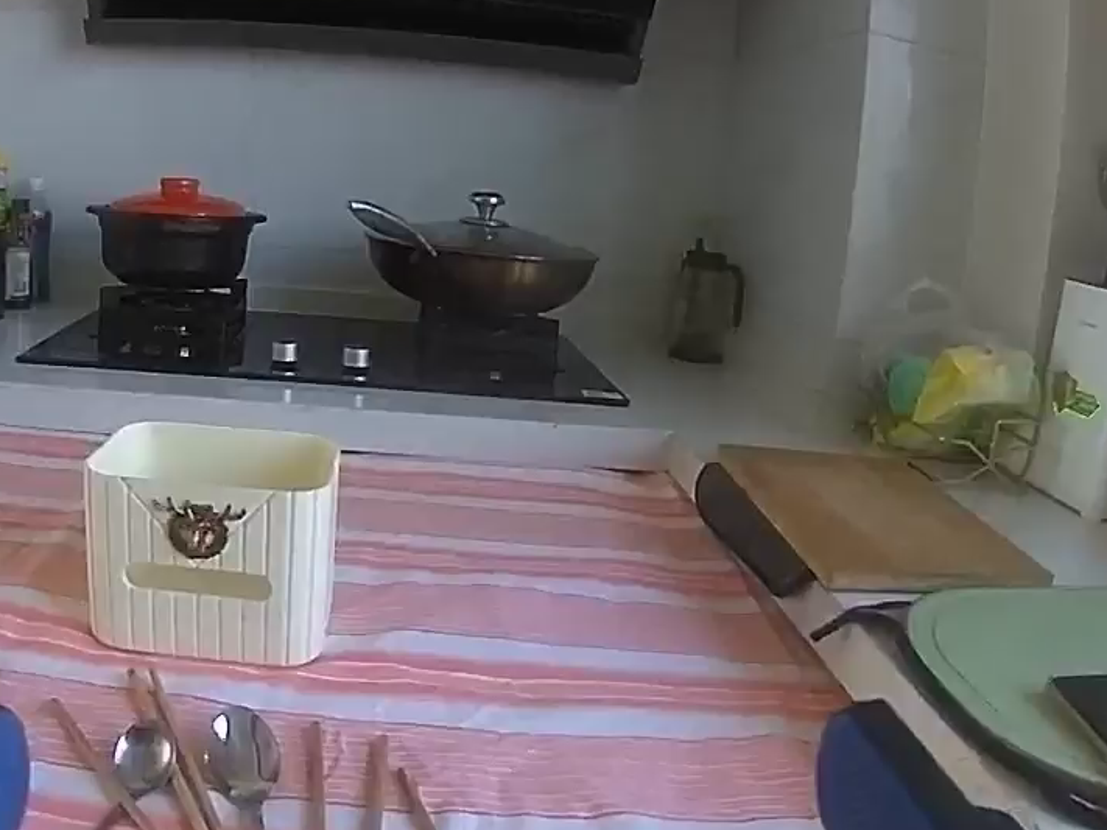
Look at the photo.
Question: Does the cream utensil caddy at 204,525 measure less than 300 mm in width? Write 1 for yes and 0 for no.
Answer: 1

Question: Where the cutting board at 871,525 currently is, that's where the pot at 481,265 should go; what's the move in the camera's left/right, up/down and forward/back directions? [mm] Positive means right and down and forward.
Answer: 302, 279, -436

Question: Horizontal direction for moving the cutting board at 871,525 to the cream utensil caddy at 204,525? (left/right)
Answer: left

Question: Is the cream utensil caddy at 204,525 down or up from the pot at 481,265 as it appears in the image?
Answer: down

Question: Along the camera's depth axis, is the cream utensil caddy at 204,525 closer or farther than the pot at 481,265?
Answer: closer

